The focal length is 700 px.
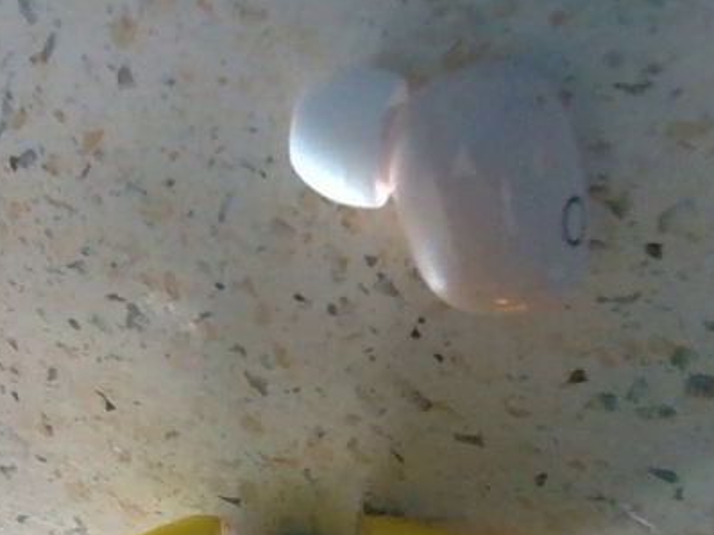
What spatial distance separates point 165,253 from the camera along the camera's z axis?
3.13 inches

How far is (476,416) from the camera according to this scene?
0.080m

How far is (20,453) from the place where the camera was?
0.099 metres

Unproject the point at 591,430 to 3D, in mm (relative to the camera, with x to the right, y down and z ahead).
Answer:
(25, 18, 78)

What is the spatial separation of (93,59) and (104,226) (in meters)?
0.019

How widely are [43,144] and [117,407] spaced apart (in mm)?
36

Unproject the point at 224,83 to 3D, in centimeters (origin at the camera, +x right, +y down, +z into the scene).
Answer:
(-1.3, -1.8, 7.0)

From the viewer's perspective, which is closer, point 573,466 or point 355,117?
point 355,117

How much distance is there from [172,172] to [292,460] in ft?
0.129

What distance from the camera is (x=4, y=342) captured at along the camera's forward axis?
3.55 inches

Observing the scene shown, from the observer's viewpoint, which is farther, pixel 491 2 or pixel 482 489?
pixel 482 489

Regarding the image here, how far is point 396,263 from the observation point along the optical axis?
0.245ft

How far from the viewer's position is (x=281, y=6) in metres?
0.066

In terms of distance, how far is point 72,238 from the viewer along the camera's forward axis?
0.266 ft

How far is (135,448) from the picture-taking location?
93 mm

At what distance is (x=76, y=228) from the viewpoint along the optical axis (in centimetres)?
8.0

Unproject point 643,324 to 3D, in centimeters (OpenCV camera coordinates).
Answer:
(2.8, 0.6, 7.2)

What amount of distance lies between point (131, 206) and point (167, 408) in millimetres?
28

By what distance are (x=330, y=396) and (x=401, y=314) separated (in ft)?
0.048

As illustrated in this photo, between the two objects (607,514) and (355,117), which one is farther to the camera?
(607,514)
